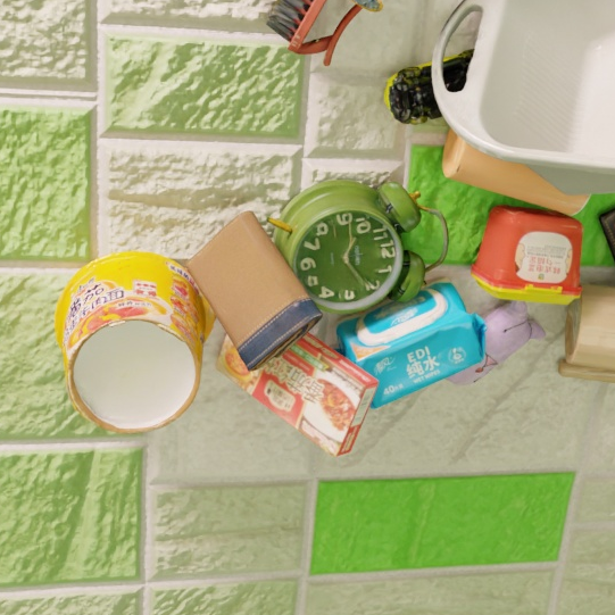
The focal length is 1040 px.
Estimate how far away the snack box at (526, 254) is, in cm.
95.6
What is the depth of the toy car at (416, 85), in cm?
90.0
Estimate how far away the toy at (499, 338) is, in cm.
100.9
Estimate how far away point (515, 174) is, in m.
0.882
